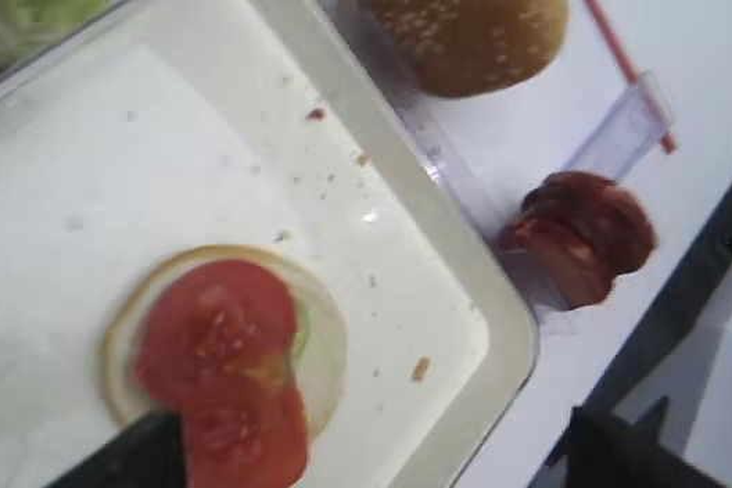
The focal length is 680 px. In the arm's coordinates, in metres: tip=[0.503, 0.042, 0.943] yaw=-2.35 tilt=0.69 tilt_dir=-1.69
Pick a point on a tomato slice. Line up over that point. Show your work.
Tomato slice: pixel (225, 318)
Spot straight below the gripper: (162, 393)
Error right in the picture ≈ 0.020 m
Error up in the picture ≈ 0.025 m
Picture right, in the arm's axes = (cos(yaw), sin(yaw)) = (cos(-2.35), sin(-2.35)) = (-0.703, -0.711)
Picture up, in the arm's axes = (-sin(yaw), cos(yaw)) = (0.711, -0.703)
Move = error right · picture right + error up · picture up = 0.020 · (-0.703, -0.711) + 0.025 · (0.711, -0.703) = (0.004, -0.032) m
Target = tip + move = (0.503, 0.042) + (0.004, -0.032) = (0.507, 0.010) m
Length of the move = √(0.004² + (-0.032)²) = 0.032 m
Lined up before moving (within 0.02 m)? 0.032 ≥ 0.02, so no
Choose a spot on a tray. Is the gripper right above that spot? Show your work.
Tray: pixel (157, 137)
Spot straight below the gripper: (162, 393)
Error right in the picture ≈ 0.004 m
Error up in the picture ≈ 0.093 m
Picture right, in the arm's axes = (cos(yaw), sin(yaw)) = (cos(-2.35), sin(-2.35)) = (-0.703, -0.711)
Picture up, in the arm's axes = (-sin(yaw), cos(yaw)) = (0.711, -0.703)
Move = error right · picture right + error up · picture up = 0.004 · (-0.703, -0.711) + 0.093 · (0.711, -0.703) = (0.063, -0.068) m
Target = tip + move = (0.503, 0.042) + (0.063, -0.068) = (0.566, -0.026) m
Length of the move = √(0.063² + (-0.068)²) = 0.093 m
Lined up (within 0.02 m)? 0.093 ≥ 0.02, so no
